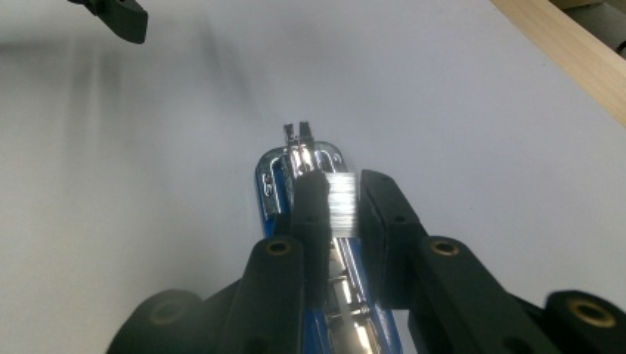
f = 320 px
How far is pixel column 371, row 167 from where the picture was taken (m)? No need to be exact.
Approximately 0.22 m.
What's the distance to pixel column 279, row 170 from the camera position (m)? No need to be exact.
Approximately 0.19 m.
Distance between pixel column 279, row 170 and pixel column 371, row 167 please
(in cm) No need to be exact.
Approximately 6 cm.
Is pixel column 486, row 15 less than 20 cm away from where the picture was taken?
No.
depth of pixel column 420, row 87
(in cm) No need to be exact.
Approximately 26 cm.
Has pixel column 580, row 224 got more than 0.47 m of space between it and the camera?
No.
